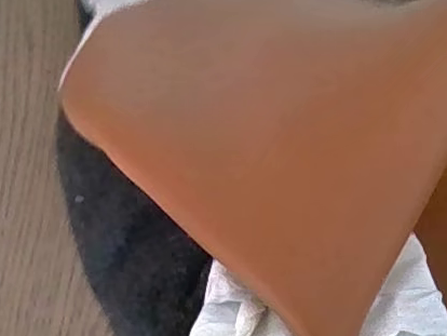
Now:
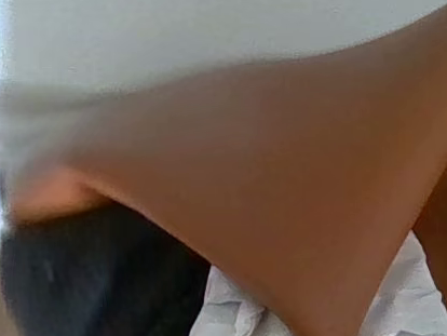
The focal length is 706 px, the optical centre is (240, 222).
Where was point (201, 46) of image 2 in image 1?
out of view
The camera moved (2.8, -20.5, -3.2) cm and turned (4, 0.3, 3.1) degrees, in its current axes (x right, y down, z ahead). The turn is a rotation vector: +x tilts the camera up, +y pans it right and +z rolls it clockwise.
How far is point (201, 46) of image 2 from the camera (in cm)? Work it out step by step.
In image 1: out of view, so can't triangulate
Depth by eye ≈ 47.8 cm
